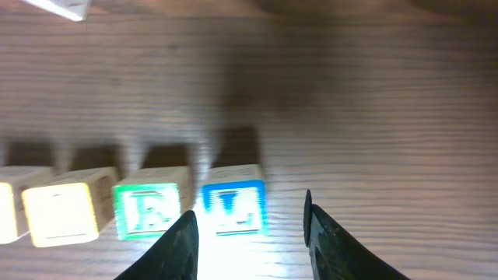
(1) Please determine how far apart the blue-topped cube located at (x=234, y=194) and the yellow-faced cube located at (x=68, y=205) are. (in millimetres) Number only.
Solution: 79
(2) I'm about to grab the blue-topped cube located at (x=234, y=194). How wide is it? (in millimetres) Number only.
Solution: 29
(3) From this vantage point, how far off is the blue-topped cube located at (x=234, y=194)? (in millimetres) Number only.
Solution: 119
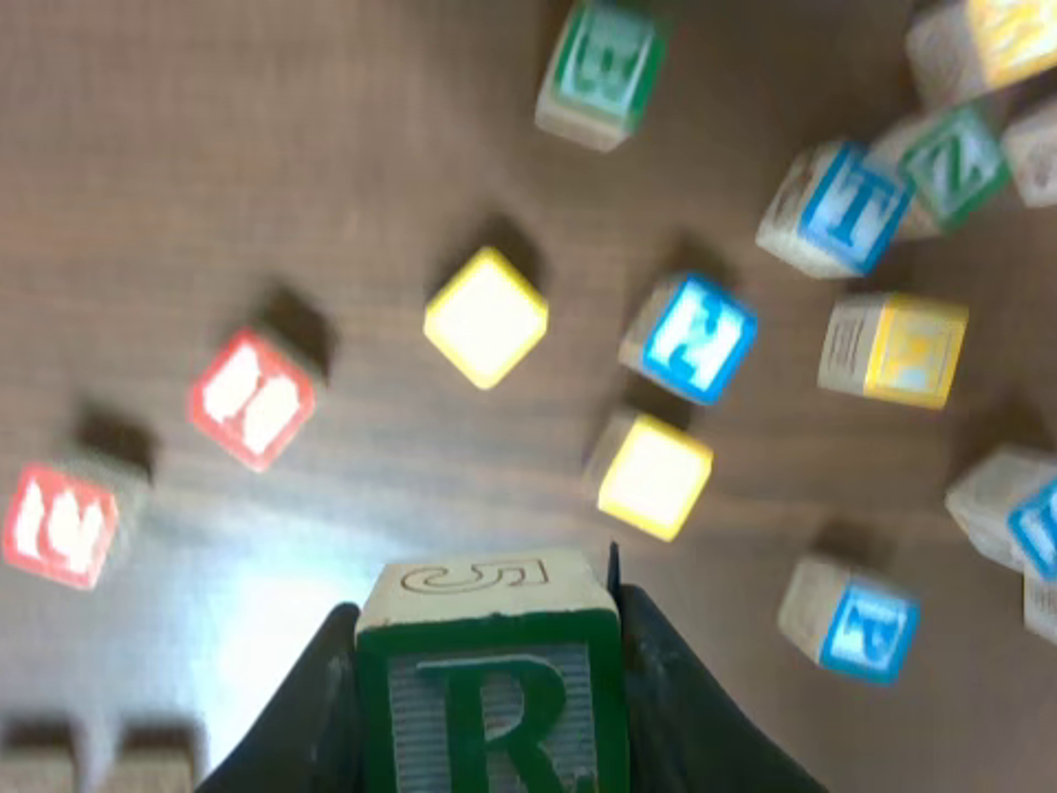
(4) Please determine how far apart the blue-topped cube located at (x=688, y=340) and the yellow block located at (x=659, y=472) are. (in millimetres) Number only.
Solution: 44
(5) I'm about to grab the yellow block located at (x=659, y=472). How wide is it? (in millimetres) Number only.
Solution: 31
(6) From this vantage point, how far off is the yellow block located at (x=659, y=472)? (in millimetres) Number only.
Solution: 237
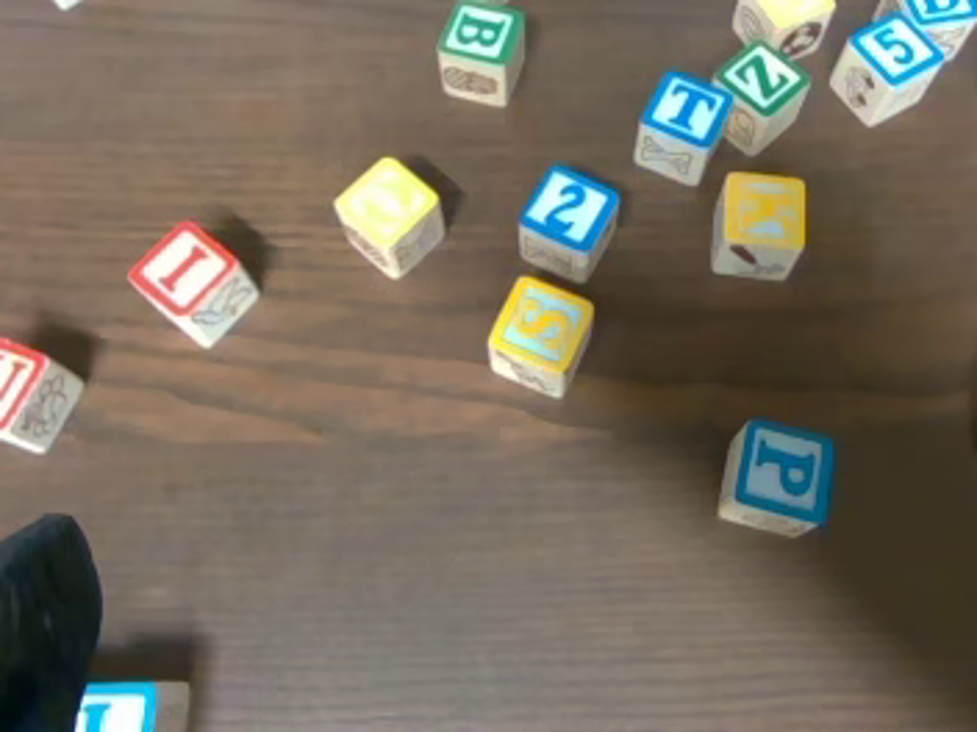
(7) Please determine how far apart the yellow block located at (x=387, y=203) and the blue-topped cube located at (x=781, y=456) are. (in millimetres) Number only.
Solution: 169
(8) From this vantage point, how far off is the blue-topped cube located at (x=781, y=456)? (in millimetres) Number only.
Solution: 300
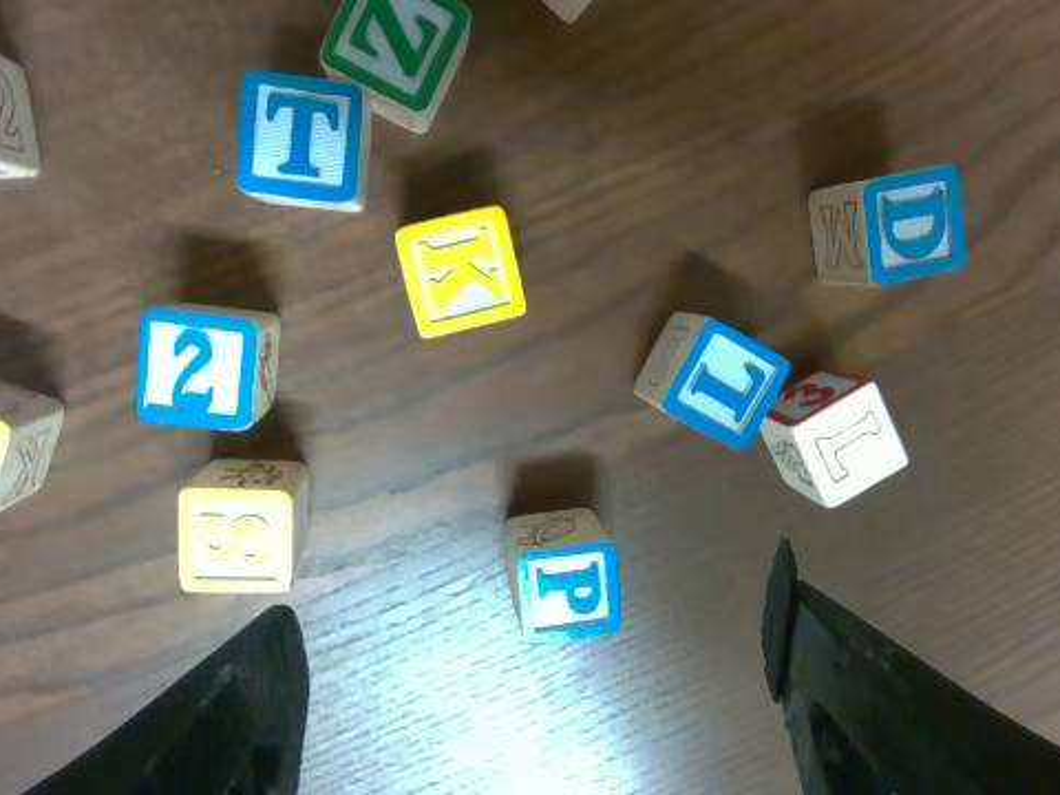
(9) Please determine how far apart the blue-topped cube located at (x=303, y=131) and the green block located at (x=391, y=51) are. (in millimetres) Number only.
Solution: 31
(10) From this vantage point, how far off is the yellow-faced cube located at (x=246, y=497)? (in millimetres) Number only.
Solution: 197
